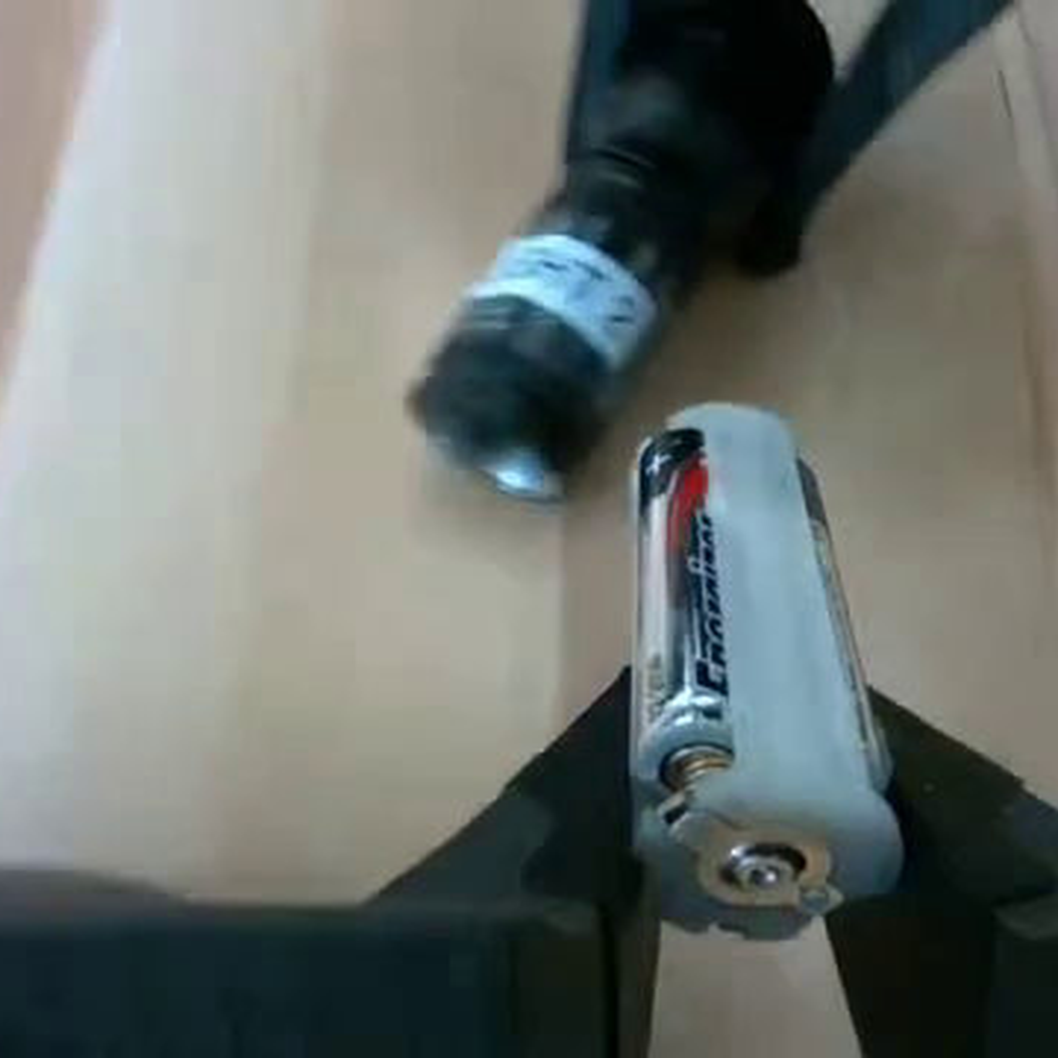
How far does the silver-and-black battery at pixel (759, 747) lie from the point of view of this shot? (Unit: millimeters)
That's 69 mm.
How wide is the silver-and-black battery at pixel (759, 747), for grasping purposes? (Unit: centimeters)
Somewhere near 1.9 cm.
